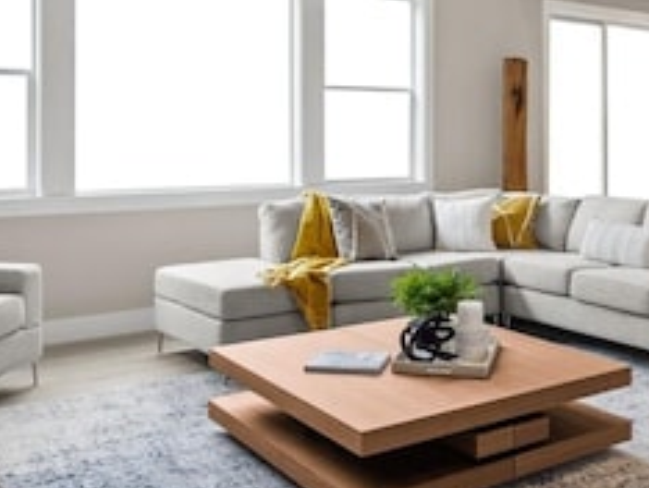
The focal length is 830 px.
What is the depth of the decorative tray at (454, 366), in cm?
300.3
